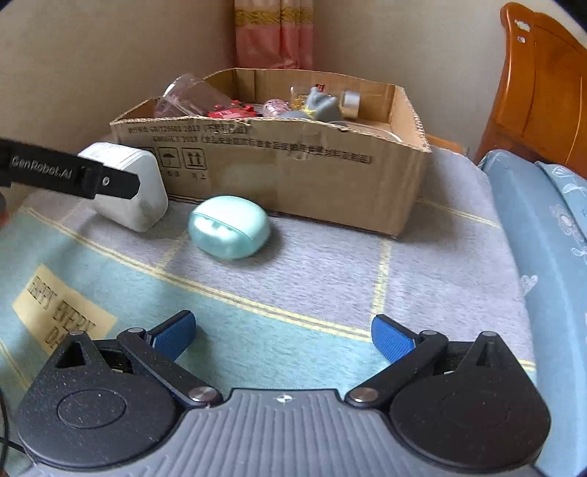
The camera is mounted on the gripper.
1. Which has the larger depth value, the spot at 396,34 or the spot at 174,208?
The spot at 396,34
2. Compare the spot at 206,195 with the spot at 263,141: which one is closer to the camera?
The spot at 263,141
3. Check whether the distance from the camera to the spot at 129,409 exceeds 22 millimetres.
Yes
